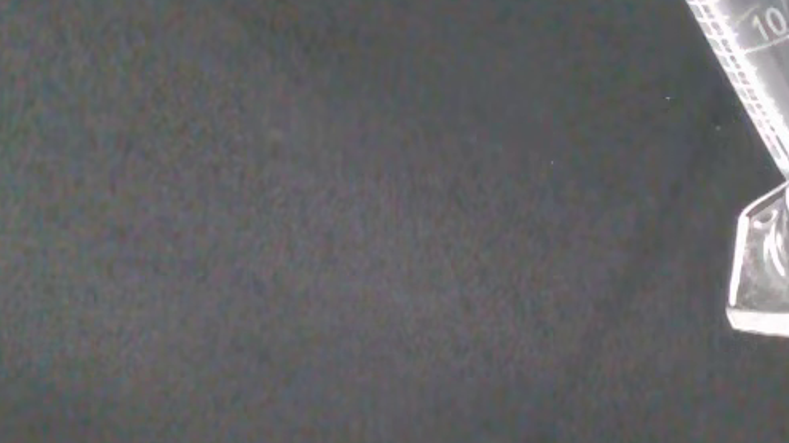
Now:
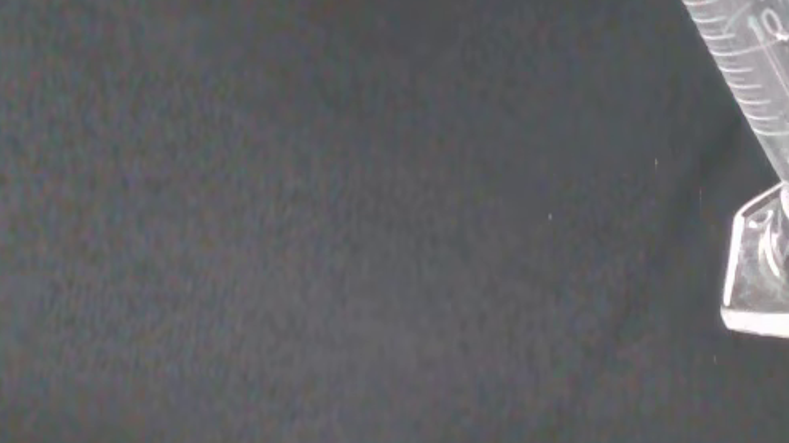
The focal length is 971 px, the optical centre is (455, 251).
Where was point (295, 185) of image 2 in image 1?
[276, 138]
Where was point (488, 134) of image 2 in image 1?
[481, 76]
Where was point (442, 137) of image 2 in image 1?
[431, 81]
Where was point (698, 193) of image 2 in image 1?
[713, 132]
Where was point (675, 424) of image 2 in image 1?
[692, 379]
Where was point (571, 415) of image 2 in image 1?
[581, 372]
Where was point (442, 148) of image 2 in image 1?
[431, 93]
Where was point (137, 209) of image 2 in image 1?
[109, 169]
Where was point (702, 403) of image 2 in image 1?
[720, 356]
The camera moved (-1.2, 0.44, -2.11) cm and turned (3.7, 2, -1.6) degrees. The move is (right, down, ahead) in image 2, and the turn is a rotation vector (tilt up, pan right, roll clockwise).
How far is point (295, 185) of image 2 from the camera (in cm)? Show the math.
In image 1: (276, 138)
Lens distortion: small
With the camera's turn undone = (276, 138) rotated by (-3.7, -2, 1.6) degrees = (244, 195)
Disparity in x = 244 - 295 = -51 px
Pixels from centre = 244 - 455 = -211 px
Depth = (focal length × move right - pixels from centre × move ahead) / disparity = (971 × (-1.2) - (-211) × (-2.11)) / (-51) = (-1165.2 - 445.21) / (-51) = -1610.41 / (-51) = 31.6 cm
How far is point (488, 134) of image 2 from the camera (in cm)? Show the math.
In image 1: (481, 76)
Lens distortion: small
With the camera's turn undone = (481, 76) rotated by (-3.7, -2, 1.6) degrees = (451, 140)
Disparity in x = 451 - 488 = -37 px
Pixels from centre = 451 - 455 = -4 px
Depth = (focal length × move right - pixels from centre × move ahead) / disparity = (971 × (-1.2) - (-4) × (-2.11)) / (-37) = (-1165.2 - 8.44) / (-37) = -1173.64 / (-37) = 31.7 cm
